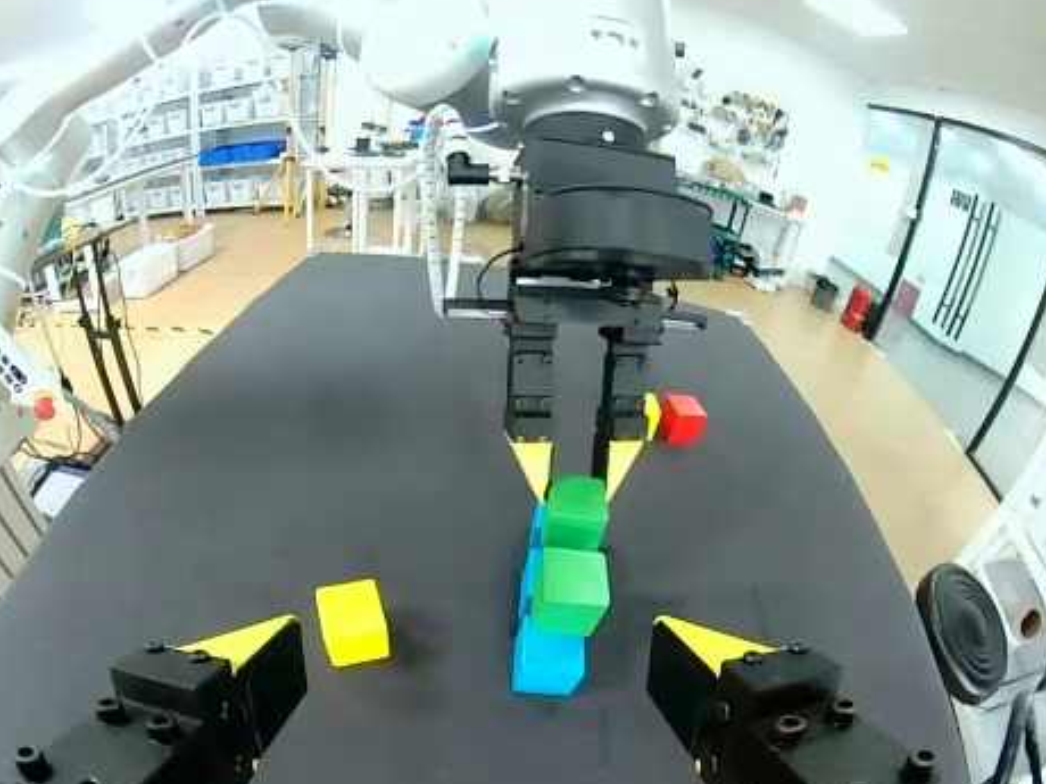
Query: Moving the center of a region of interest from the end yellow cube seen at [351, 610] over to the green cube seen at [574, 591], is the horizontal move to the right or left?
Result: right
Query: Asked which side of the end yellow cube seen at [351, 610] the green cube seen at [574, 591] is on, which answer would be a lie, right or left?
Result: left
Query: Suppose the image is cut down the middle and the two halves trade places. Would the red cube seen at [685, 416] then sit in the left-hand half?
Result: yes
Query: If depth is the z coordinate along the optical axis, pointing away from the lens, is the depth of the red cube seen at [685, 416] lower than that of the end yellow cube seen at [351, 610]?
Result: no
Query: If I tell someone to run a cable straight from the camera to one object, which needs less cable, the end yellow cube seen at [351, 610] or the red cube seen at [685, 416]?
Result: the end yellow cube
